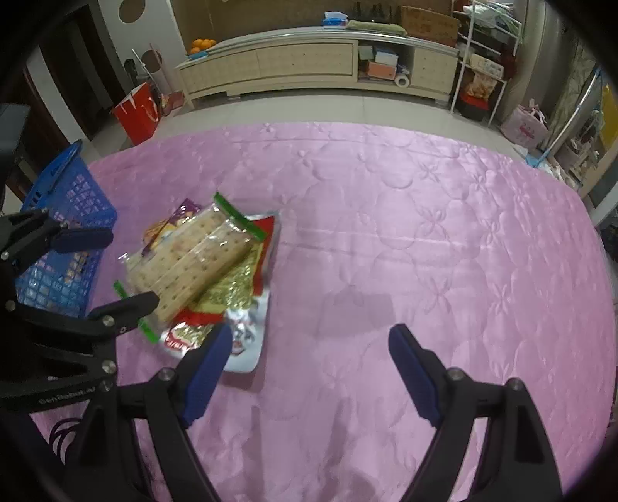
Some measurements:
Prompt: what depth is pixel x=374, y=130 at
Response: ~27.9 centimeters

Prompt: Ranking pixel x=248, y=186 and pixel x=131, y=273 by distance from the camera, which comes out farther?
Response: Pixel x=248, y=186

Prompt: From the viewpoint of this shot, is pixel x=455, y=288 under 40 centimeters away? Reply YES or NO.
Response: YES

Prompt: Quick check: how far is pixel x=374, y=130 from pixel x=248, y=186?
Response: ~18.5 centimeters

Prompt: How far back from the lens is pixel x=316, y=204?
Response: ~22.9 centimeters

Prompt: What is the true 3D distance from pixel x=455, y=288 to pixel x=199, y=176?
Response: ~31.5 centimeters

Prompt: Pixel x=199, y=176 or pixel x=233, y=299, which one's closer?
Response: Pixel x=233, y=299

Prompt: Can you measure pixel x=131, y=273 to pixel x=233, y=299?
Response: ~10.3 centimeters

